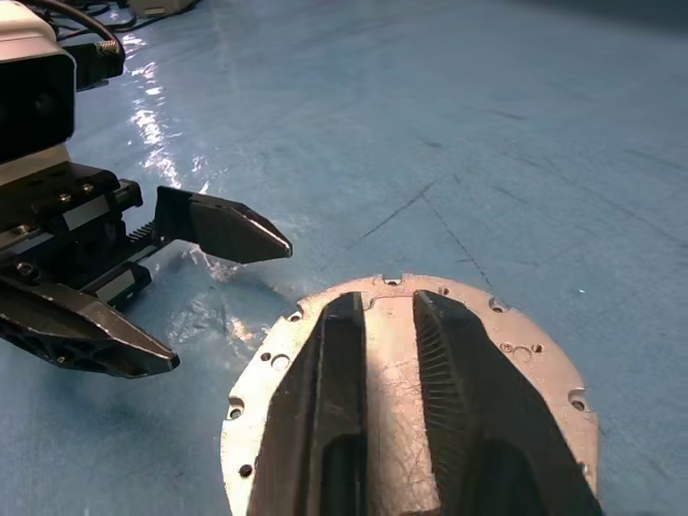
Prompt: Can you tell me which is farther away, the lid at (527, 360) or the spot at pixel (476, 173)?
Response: The spot at pixel (476, 173)

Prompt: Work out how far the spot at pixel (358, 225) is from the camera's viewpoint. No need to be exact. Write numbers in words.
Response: Two hundred thirty-five millimetres

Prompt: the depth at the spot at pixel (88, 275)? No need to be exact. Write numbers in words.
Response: One hundred eighty millimetres

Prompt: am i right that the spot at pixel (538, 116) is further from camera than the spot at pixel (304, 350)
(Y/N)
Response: Y

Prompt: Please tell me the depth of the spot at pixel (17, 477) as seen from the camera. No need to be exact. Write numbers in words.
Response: One hundred fifty-two millimetres

